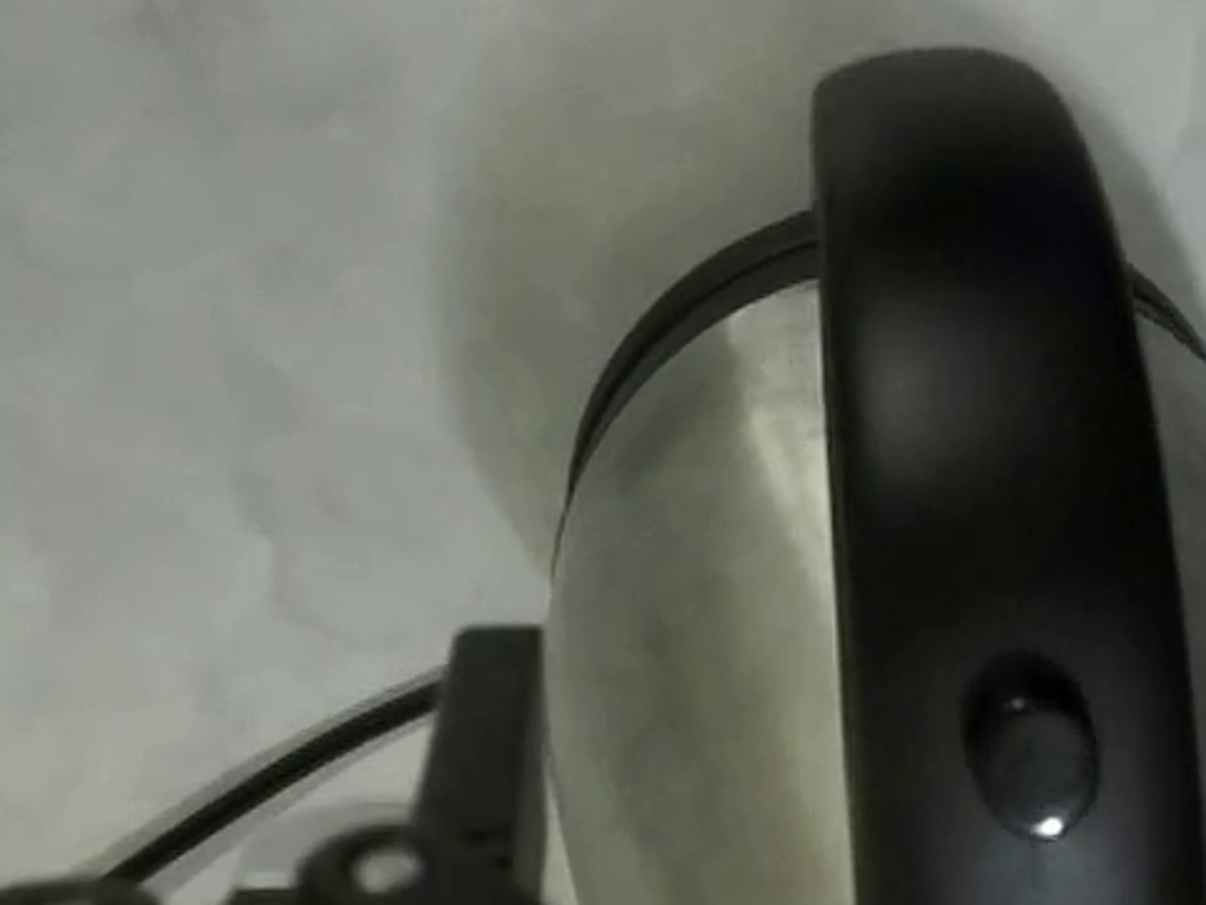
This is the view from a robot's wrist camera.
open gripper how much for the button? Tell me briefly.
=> That'd be about 0.014 m.
